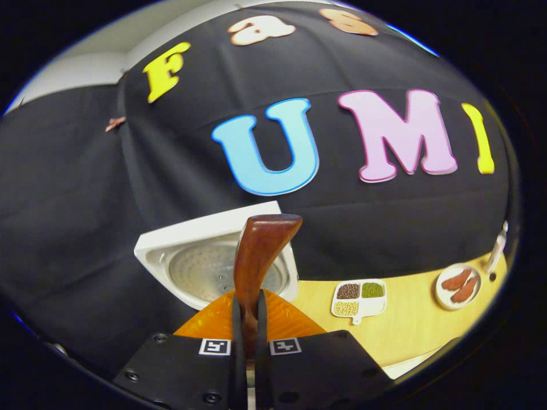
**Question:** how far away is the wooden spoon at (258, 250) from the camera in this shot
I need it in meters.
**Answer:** 0.096m.

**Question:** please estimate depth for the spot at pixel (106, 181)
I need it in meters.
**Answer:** 0.590m.

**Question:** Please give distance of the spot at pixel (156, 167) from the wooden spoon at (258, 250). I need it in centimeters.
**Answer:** 71.1cm.

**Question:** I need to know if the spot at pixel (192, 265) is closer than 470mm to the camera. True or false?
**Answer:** True.

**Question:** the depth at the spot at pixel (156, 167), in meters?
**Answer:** 0.608m.

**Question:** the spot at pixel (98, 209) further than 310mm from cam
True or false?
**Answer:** True.

